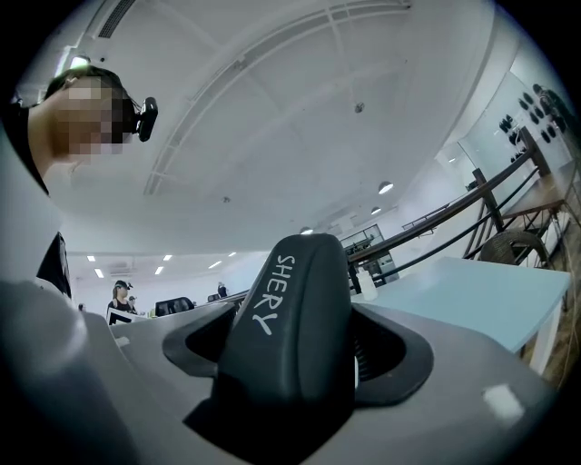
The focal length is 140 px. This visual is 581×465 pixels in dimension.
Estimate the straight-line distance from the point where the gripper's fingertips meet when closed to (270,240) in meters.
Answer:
5.545

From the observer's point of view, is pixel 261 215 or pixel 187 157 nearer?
pixel 187 157

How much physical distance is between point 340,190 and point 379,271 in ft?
17.439

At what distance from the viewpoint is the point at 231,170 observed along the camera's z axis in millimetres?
2879

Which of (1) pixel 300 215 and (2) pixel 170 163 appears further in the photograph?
(1) pixel 300 215

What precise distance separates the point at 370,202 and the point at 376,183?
4.671ft

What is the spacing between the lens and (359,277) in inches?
28.91

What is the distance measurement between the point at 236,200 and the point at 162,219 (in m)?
1.991

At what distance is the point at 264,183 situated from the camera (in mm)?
3672

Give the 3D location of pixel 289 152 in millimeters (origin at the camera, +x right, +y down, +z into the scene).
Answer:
(2, -2020, 2999)

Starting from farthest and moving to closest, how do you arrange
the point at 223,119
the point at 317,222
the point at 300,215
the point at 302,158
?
the point at 317,222, the point at 300,215, the point at 302,158, the point at 223,119

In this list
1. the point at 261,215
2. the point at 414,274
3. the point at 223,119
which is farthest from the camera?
the point at 261,215

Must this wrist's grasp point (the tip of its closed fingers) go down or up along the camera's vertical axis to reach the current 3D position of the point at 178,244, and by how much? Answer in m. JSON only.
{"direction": "down", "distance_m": 0.150}

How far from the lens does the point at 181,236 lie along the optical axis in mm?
2875

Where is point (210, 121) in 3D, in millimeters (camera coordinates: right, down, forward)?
(-1308, -1913, 1702)

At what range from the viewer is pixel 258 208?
14.995 ft

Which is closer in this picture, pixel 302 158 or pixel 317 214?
pixel 302 158

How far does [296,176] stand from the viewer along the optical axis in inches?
152.35

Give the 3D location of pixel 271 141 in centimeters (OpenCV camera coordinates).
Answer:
(-36.4, -202.3, 257.6)

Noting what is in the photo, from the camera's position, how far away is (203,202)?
3.234m

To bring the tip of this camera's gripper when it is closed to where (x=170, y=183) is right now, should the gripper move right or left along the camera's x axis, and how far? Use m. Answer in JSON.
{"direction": "left", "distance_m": 2.524}

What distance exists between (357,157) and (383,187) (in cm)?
124.1

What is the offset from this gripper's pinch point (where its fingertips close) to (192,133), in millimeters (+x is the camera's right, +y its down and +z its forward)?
(-1627, -1797, 1630)

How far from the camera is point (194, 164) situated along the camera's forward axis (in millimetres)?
2277

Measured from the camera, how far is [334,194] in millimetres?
5363

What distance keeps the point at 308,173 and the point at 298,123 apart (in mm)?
1679

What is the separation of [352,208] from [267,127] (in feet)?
19.620
